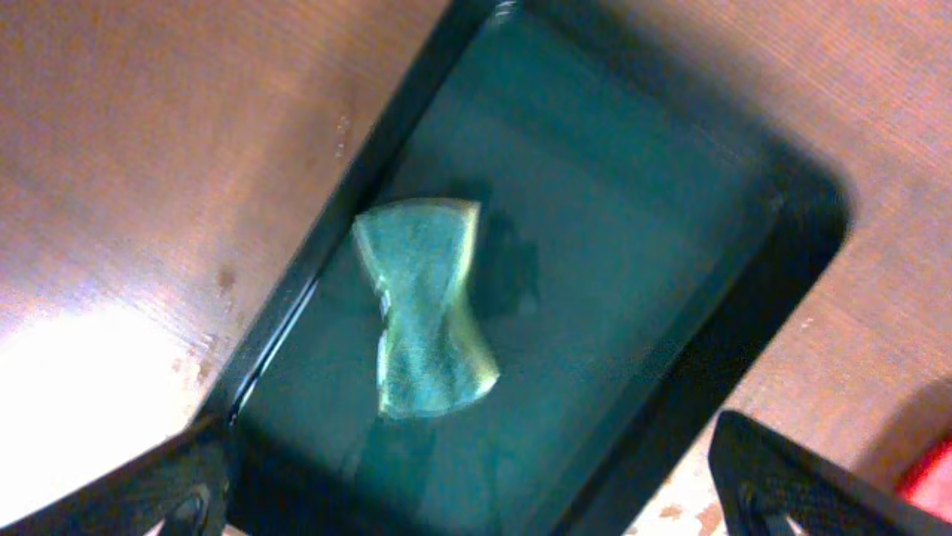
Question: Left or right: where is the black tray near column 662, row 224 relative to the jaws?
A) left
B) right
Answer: B

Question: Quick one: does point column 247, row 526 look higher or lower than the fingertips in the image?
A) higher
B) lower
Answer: B

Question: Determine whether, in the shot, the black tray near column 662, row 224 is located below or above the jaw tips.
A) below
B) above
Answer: B

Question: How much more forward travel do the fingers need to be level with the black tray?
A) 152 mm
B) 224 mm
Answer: A

